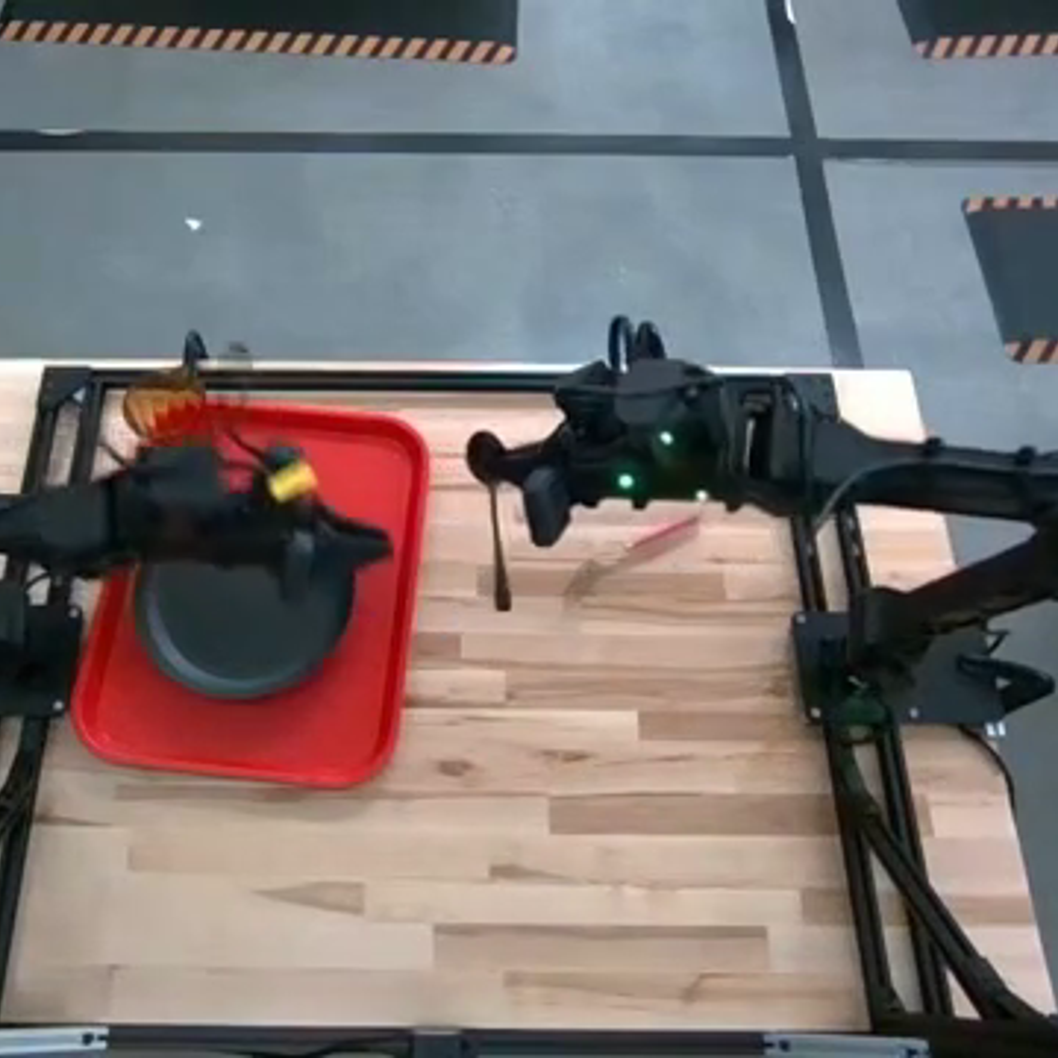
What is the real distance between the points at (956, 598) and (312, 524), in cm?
56.9
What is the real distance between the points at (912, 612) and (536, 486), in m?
0.415
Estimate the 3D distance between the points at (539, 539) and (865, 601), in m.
0.394
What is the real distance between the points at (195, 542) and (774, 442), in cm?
46.2
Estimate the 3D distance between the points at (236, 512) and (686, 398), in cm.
36.9
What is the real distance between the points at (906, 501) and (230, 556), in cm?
52.7
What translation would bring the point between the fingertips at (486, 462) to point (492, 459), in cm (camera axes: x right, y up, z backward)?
0.4, 0.2, 1.2
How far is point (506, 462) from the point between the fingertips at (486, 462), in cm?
2.9
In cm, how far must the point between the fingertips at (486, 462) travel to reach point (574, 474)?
9.8
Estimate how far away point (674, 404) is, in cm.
65.2
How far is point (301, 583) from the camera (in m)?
0.736
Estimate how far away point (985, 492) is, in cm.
65.0
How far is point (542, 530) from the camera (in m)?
0.723
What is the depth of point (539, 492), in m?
0.707
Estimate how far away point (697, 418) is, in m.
0.650
